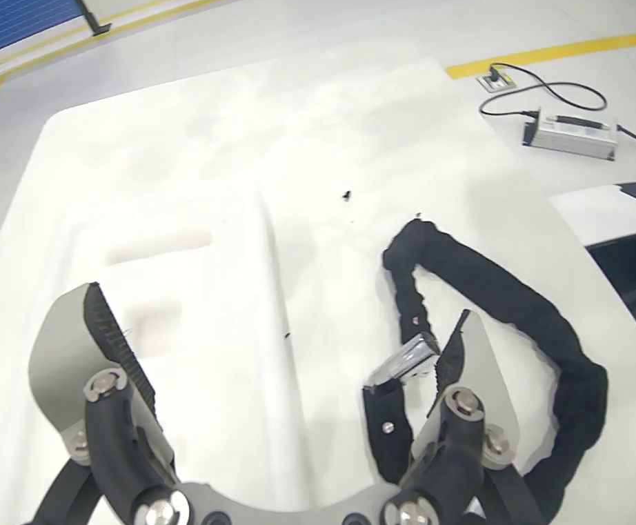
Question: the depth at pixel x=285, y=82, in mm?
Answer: Roughly 499 millimeters.

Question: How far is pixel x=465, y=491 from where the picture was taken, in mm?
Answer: Close to 65 millimeters.

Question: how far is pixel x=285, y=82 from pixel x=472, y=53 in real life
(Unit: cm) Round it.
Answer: Approximately 151 centimeters.

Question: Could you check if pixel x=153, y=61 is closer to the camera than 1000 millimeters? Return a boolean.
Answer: False

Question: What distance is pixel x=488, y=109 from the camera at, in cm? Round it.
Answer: 137 centimeters or so.

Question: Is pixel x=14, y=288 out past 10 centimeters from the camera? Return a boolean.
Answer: True

